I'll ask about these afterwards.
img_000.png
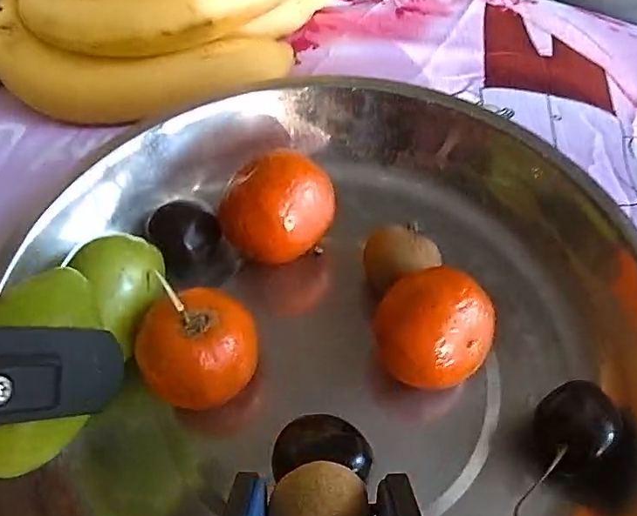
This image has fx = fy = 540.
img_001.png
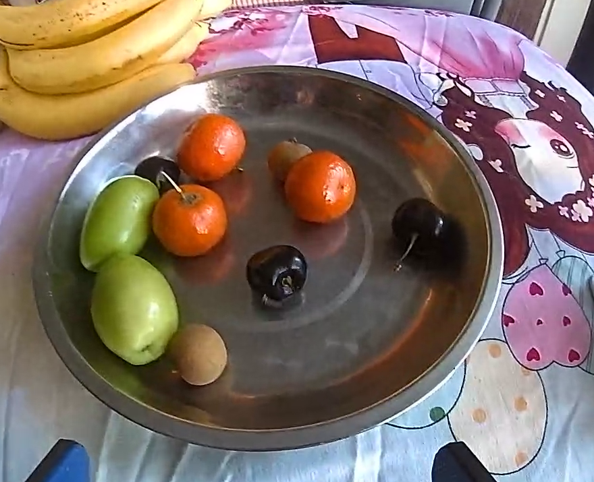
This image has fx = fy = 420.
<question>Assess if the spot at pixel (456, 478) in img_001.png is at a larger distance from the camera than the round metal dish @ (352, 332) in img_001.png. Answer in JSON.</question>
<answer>{"estimate": false}</answer>
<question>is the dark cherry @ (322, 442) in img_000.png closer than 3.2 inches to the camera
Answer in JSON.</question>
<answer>{"estimate": false}</answer>
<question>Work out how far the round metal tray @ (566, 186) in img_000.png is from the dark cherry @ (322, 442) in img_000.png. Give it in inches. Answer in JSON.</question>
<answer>{"estimate_in": 5.0}</answer>
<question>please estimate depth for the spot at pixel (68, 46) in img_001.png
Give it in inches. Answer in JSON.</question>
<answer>{"estimate_in": 10.0}</answer>
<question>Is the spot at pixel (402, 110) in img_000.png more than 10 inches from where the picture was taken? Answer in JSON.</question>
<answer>{"estimate": false}</answer>
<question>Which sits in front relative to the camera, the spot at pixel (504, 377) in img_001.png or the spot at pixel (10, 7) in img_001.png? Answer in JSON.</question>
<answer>{"estimate": "spot at pixel (504, 377) in img_001.png"}</answer>
